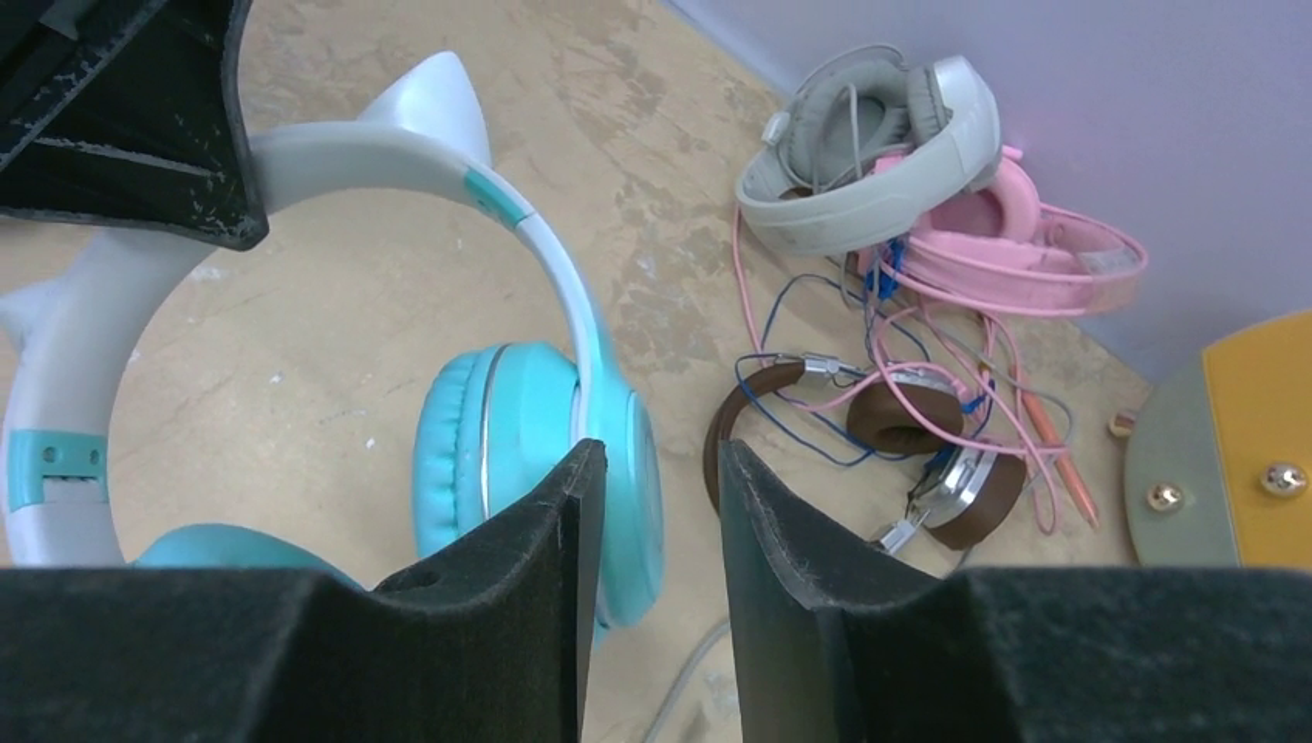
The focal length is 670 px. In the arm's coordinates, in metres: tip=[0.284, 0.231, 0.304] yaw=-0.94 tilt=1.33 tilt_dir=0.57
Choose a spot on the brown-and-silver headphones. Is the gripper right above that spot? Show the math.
Brown-and-silver headphones: pixel (963, 496)
Going straight down, the gripper lands at: (643, 473)
Error right in the picture ≈ 0.267 m
Error up in the picture ≈ 0.069 m (measured parallel to the ground, though from here the point appears below the landing spot)
Picture right, in the arm's axes = (cos(yaw), sin(yaw)) = (cos(-0.94), sin(-0.94)) = (0.590, -0.808)
Picture up, in the arm's axes = (-sin(yaw), cos(yaw)) = (0.808, 0.590)
Move = error right * picture right + error up * picture up = 0.267 * (0.590, -0.808) + 0.069 * (0.808, 0.590) = (0.213, -0.175) m
Goal = tip + move = (0.284, 0.231) + (0.213, -0.175) = (0.497, 0.056) m
Length of the move = sqrt(0.213^2 + (-0.175)^2) = 0.276 m
Lined up (within 0.02 m)? 0.276 >= 0.02, so no
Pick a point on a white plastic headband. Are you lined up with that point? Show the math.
White plastic headband: pixel (412, 147)
Going straight down, the gripper lands at: (643, 473)
Error right in the picture ≈ -0.069 m
Error up in the picture ≈ 0.094 m
Picture right, in the arm's axes = (cos(yaw), sin(yaw)) = (cos(-0.94), sin(-0.94)) = (0.590, -0.808)
Picture up, in the arm's axes = (-sin(yaw), cos(yaw)) = (0.808, 0.590)
Move = error right * picture right + error up * picture up = -0.069 * (0.590, -0.808) + 0.094 * (0.808, 0.590) = (0.035, 0.111) m
Goal = tip + move = (0.284, 0.231) + (0.035, 0.111) = (0.319, 0.342) m
Length of the move = sqrt(0.035^2 + 0.111^2) = 0.116 m
Lined up (within 0.02 m)? 0.116 >= 0.02, so no
